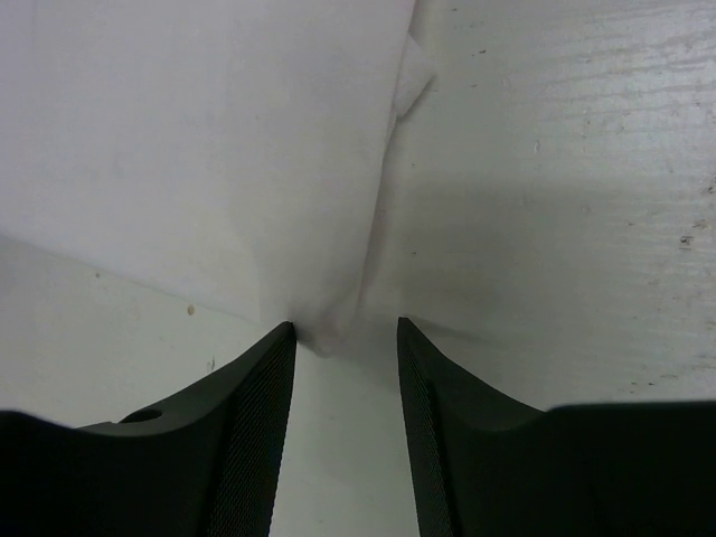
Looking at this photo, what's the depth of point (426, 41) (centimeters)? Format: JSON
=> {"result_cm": 13.0}
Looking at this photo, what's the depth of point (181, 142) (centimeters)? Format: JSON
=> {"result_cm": 18.3}
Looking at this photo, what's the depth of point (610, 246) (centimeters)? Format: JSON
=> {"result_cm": 11.8}
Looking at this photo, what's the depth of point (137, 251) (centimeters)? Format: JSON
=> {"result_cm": 21.0}
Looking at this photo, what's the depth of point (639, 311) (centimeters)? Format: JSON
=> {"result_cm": 11.8}
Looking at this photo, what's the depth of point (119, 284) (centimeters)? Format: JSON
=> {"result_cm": 22.3}
